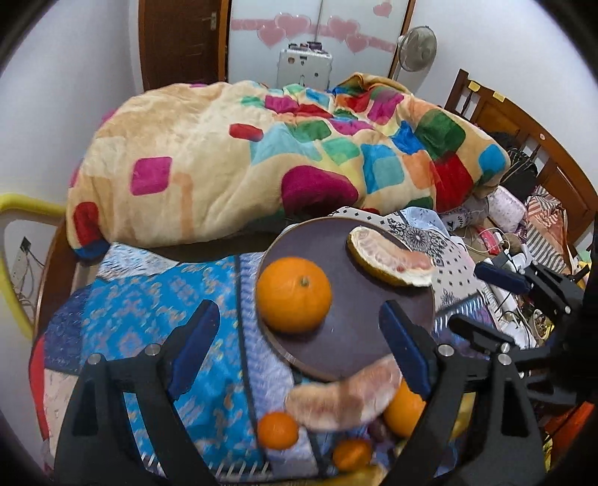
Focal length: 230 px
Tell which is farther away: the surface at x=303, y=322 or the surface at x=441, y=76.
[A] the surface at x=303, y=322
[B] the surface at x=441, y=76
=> [B]
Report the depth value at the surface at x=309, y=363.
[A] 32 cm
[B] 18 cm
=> [B]
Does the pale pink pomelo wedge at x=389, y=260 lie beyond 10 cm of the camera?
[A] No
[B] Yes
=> [B]
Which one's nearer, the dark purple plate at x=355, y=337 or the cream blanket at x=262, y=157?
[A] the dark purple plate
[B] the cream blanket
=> [A]
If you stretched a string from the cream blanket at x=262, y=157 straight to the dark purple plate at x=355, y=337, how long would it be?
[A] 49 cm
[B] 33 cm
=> [B]
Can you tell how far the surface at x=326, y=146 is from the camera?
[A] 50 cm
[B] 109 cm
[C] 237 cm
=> [A]
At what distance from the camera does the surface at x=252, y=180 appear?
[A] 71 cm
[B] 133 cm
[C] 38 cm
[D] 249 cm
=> [C]
